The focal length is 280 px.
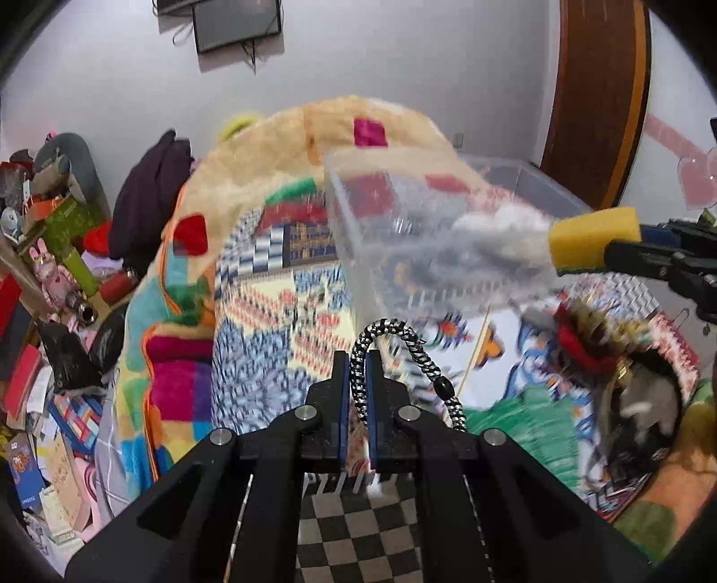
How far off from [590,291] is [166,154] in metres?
0.943

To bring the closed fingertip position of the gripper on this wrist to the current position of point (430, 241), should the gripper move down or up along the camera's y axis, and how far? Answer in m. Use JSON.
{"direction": "up", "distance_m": 0.061}

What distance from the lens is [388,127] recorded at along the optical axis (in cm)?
60.5

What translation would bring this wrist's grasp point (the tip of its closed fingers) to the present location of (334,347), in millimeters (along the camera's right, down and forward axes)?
(-16, 4, 53)

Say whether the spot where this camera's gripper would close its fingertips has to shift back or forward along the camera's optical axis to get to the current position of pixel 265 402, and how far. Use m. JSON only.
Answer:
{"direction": "forward", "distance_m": 0.023}

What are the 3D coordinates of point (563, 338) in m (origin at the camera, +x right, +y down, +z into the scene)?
(0.137, 0.033, 0.145)

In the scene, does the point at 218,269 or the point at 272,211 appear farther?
the point at 272,211

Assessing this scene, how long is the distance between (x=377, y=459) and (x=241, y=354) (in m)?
0.140

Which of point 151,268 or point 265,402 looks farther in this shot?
point 151,268

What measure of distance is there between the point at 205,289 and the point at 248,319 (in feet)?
0.789

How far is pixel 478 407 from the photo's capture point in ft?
0.491

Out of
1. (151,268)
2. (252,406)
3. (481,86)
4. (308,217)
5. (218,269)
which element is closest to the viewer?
(252,406)

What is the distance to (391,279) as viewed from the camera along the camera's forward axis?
15.7 centimetres

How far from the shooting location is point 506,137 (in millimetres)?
1586

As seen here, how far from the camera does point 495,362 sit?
0.565 ft

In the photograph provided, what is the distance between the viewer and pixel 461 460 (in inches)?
2.48

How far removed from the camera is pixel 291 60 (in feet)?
3.115

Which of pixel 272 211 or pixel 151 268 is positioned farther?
pixel 151 268

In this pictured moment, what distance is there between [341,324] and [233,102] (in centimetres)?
137.5

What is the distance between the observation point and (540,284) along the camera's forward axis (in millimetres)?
207

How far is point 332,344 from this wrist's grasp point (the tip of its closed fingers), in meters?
0.058

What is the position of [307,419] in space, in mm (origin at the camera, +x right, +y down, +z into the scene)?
(-16, 40, 77)

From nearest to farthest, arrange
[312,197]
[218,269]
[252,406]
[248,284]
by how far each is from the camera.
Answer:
[252,406], [248,284], [218,269], [312,197]

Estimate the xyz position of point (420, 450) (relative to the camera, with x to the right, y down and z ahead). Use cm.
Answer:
(1.7, 4.5, 6.6)

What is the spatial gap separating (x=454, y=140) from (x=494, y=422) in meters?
1.819

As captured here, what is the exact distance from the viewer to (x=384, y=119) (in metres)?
0.603

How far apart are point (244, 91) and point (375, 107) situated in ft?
2.821
